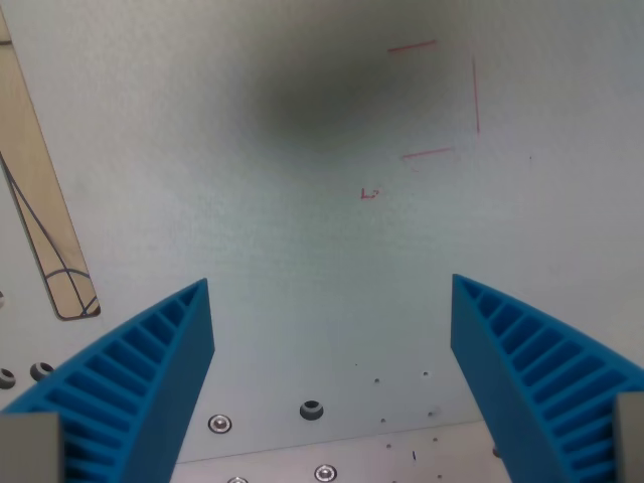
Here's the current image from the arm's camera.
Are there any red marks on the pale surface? Yes, several
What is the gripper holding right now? Nothing
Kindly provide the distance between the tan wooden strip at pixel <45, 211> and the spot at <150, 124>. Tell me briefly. The tan wooden strip at pixel <45, 211> and the spot at <150, 124> are 100 mm apart.
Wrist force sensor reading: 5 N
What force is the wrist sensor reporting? 5 N
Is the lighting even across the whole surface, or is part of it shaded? Part is shaded, near the top
